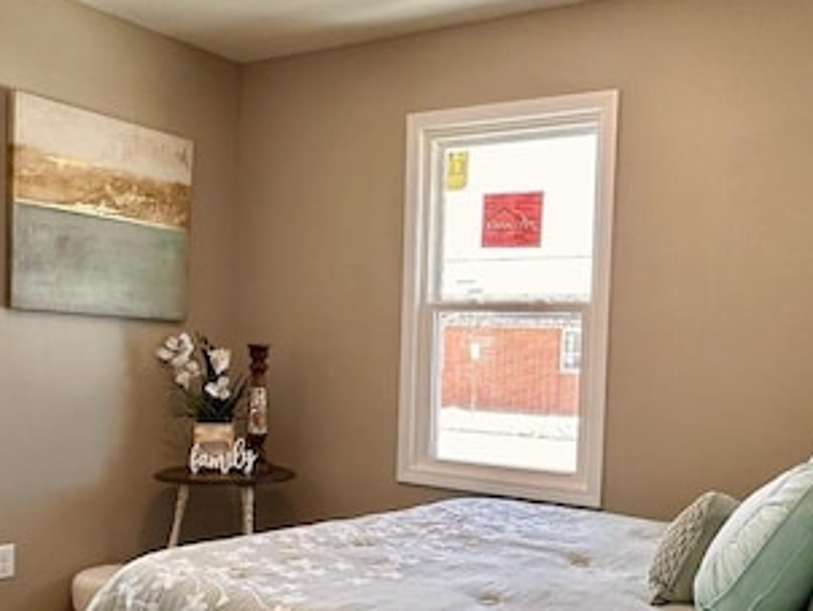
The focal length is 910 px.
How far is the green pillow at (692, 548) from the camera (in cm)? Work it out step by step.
Opposite edges: (714, 490), (659, 606)
Actual span ≈ 26.1 cm
Apparent span = √((714 - 659)² + (606 - 490)²) = 128 px
Distance = focal length × actual span / apparent span = 910 × 26.1 / 128 = 185.6 cm
